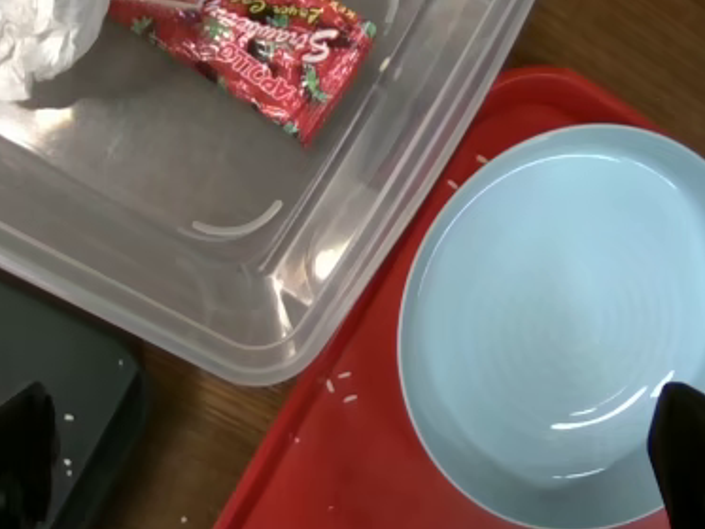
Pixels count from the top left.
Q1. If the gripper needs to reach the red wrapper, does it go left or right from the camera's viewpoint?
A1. Left

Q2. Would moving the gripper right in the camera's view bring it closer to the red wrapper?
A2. No

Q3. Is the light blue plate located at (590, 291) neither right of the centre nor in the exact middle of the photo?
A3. No

